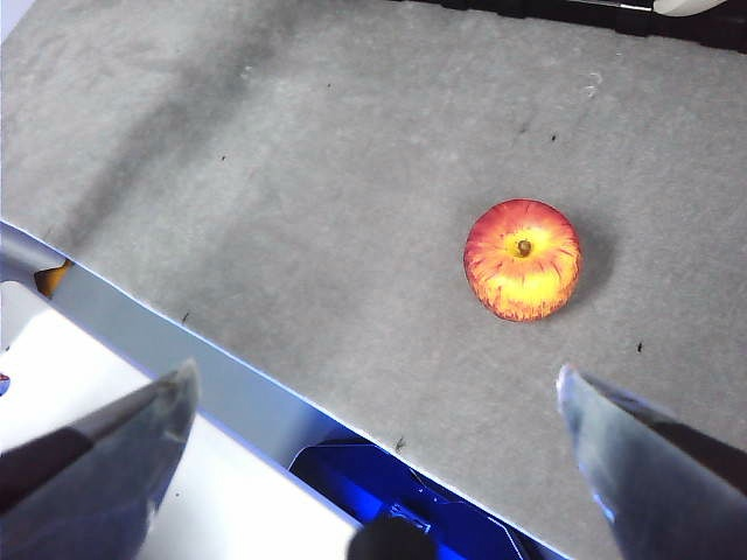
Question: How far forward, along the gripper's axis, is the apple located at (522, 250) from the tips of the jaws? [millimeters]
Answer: Approx. 177 mm.

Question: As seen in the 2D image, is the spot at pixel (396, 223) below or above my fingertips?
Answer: The spot at pixel (396, 223) appears above the fingertips in the 2D image.

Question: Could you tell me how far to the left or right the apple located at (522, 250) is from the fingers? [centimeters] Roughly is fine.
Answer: Maybe 8 cm to the right.

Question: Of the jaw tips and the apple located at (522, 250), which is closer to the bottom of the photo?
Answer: The jaw tips are nearer the bottom of the photo than the apple located at (522, 250).

